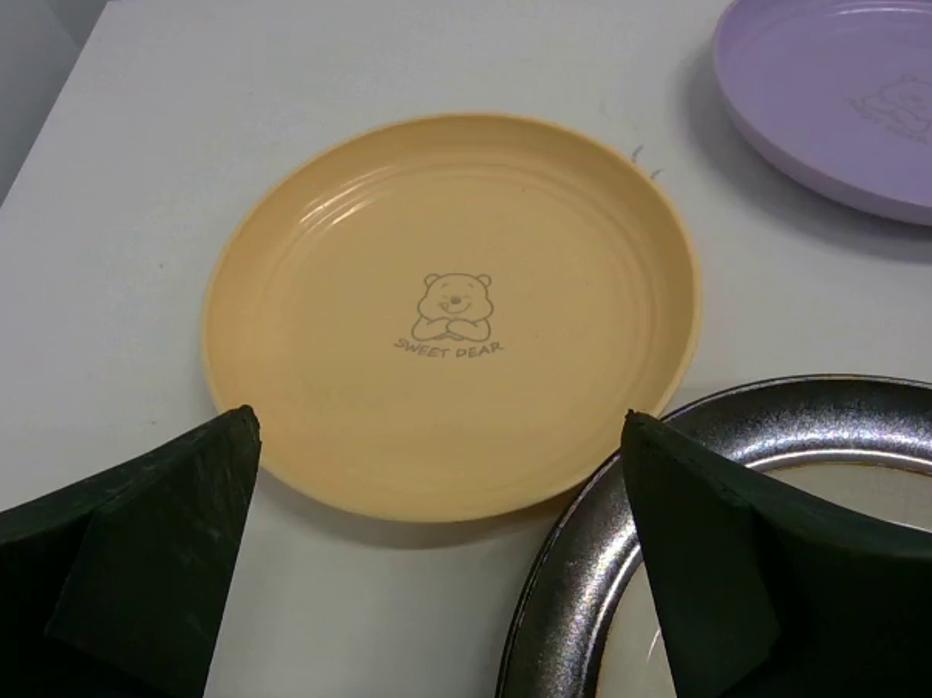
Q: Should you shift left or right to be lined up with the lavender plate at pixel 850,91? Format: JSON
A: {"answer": "right"}
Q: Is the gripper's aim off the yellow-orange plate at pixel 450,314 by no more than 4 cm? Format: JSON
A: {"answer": false}
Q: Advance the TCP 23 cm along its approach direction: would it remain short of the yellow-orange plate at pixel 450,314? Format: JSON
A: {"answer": false}
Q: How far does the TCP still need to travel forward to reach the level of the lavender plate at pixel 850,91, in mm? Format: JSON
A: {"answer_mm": 214}
